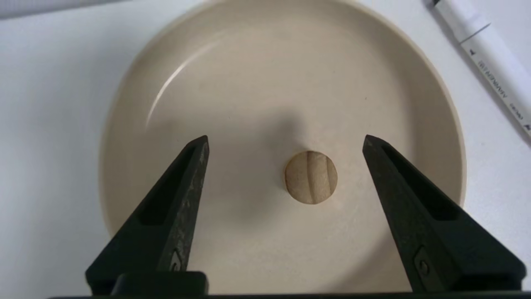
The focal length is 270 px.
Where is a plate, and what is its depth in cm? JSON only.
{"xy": [249, 62], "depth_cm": 18.4}
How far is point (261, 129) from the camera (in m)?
0.191
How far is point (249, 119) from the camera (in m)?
0.192
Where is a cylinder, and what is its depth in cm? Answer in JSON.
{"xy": [311, 177], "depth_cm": 16.4}
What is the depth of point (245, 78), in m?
0.188
